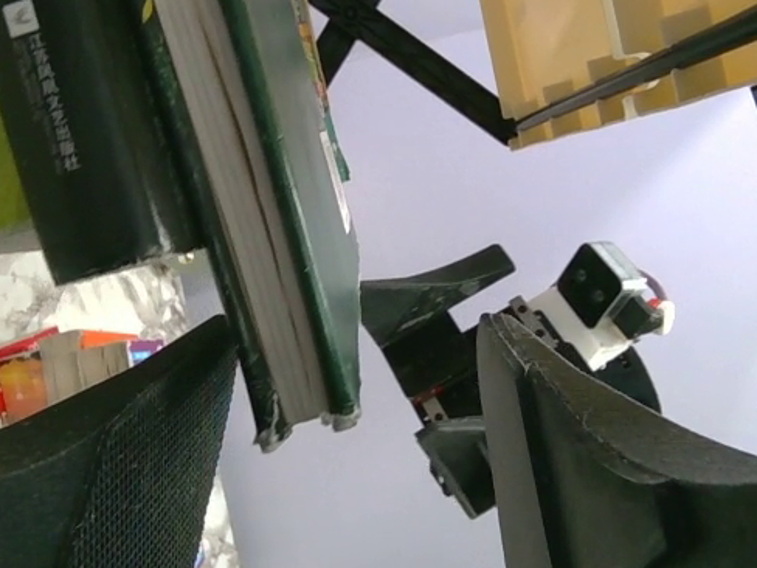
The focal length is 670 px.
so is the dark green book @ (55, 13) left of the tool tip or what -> yep
